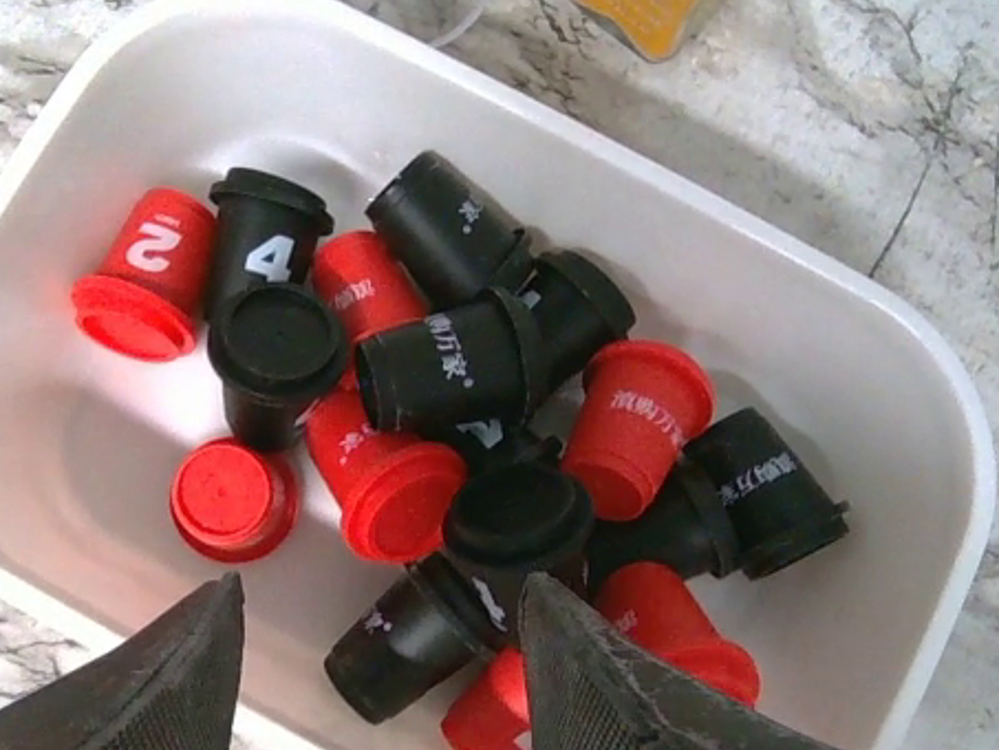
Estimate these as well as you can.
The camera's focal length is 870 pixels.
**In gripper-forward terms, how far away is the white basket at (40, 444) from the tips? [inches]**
Around 3.6 inches to go.

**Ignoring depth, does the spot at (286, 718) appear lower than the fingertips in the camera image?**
Yep.

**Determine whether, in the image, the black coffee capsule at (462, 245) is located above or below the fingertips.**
In the image, the black coffee capsule at (462, 245) is above the fingertips.

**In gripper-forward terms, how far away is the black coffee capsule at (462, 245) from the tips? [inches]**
Around 4.8 inches to go.

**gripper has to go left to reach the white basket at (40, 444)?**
Yep

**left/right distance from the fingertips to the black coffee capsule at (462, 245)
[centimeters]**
It comes to 2.4 centimeters to the right.

